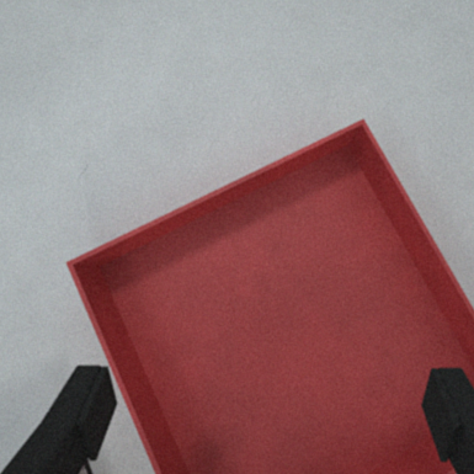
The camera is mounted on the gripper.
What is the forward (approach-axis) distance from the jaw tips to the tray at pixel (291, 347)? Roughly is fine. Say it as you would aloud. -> eighty-eight millimetres
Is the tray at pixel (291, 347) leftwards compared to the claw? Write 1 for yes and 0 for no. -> 0
